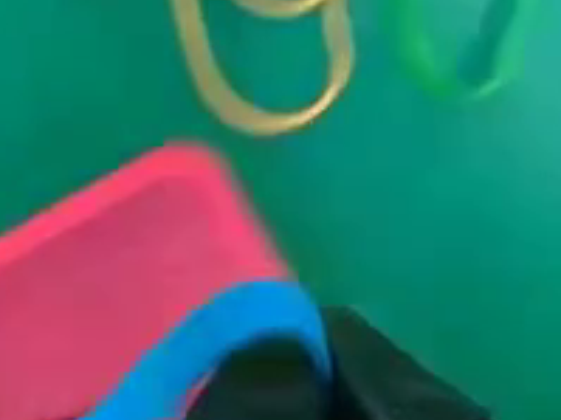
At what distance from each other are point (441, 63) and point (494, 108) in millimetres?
18

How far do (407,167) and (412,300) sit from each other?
3.6 cm

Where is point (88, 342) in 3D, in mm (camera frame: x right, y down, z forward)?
(-51, 35, 242)

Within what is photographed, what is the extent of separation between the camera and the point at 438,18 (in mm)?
222

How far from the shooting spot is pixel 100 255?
0.769ft

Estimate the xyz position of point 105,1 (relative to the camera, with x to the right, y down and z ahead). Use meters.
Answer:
(-0.042, -0.050, 0.217)

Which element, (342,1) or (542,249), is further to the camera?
(542,249)

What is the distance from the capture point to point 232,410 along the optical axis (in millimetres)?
77

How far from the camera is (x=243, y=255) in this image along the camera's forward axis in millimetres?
236

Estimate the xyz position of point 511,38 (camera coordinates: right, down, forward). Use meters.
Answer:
(0.055, -0.042, 0.224)

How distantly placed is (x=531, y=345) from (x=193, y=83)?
4.47 inches

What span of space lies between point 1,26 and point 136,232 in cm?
6.1

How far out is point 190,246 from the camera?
235 millimetres

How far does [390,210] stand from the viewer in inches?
9.32

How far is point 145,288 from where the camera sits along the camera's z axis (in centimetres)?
23.8

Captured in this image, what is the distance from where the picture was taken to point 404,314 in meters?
0.246

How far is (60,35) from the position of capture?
0.219 metres

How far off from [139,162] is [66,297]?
41 millimetres

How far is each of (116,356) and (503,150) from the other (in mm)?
113
